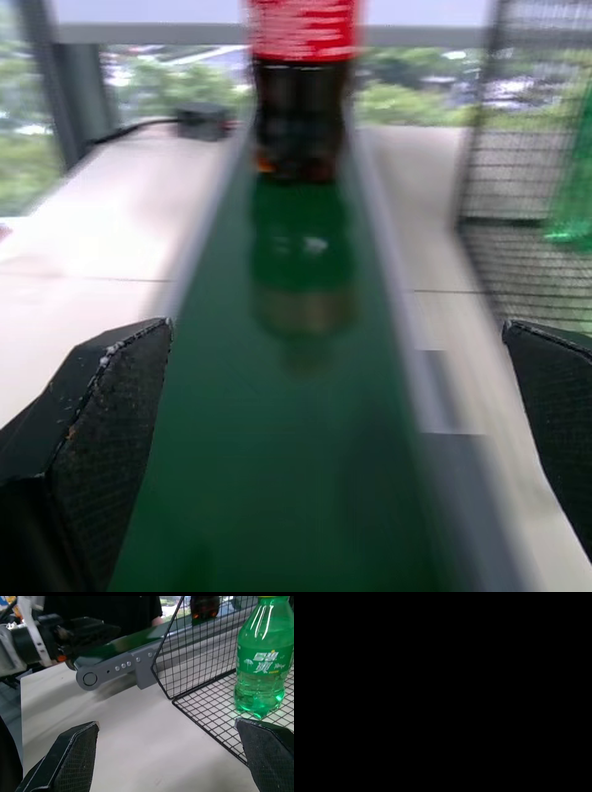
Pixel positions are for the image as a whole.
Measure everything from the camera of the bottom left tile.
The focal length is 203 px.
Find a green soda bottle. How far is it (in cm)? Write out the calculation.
Position in the image: (264, 658)
Edges: (236, 647), (292, 662)
Apparent span = √((292 − 236)² + (662 − 647)²) = 58 px
True span ≈ 6.0 cm
Distance = focal length × true span ÷ apparent span = 203 × 6.0 ÷ 58 = 21.0 cm
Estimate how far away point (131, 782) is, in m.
0.22
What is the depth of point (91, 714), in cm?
34.2
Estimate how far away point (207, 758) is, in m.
0.23
